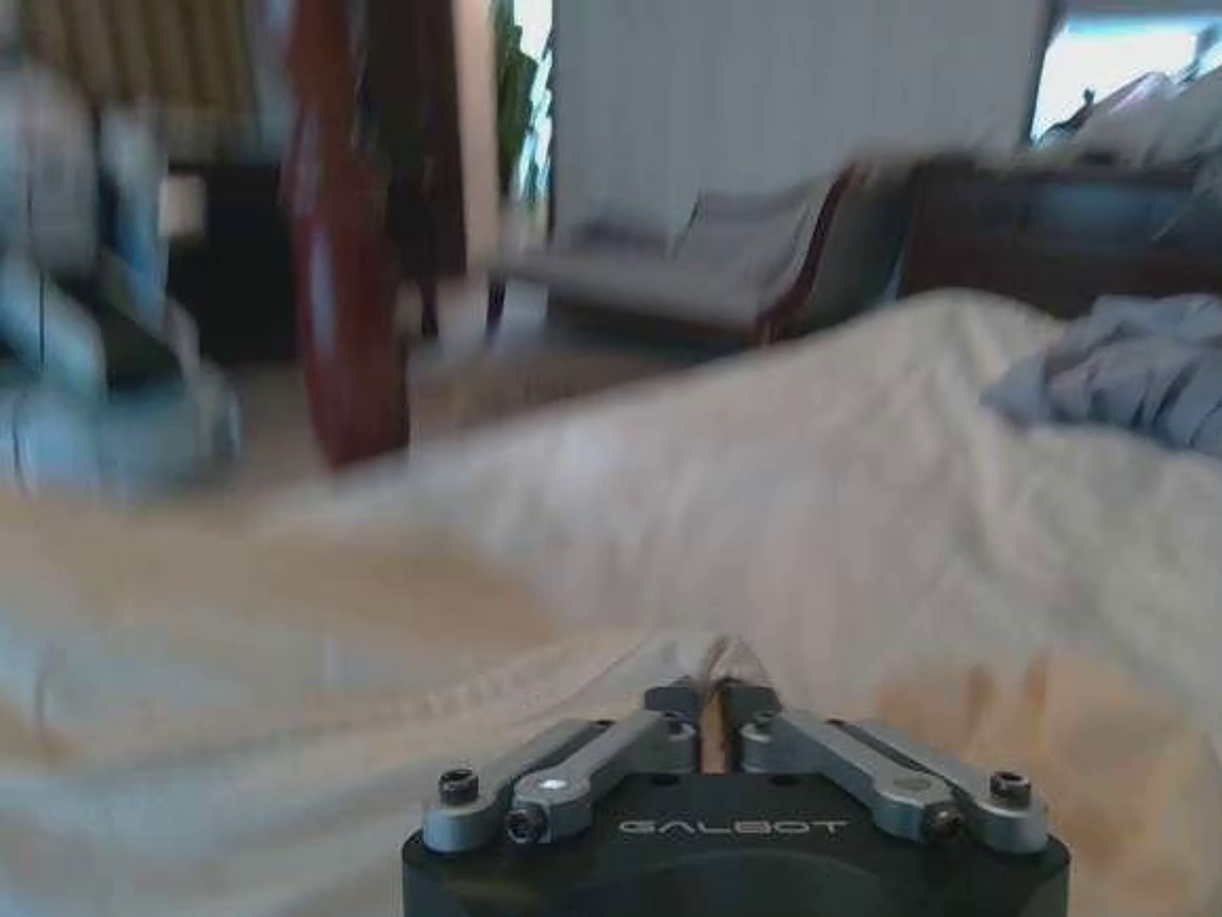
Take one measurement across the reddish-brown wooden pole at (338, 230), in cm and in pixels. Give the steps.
True span ~ 8.0 cm
Opposite edges: (294, 236), (380, 225)
Apparent span = sqrt((380 - 294)**2 + (236 - 225)**2) = 87 px
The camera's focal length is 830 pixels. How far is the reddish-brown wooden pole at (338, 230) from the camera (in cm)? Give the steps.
Depth = focal length * true span / apparent span = 830 * 8.0 / 87 = 76.3 cm
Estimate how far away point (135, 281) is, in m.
2.29
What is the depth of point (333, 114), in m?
0.70
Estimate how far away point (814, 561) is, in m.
0.53
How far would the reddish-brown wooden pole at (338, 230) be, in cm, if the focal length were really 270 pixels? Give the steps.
Depth = focal length * true span / apparent span = 270 * 8.0 / 87 = 24.8 cm
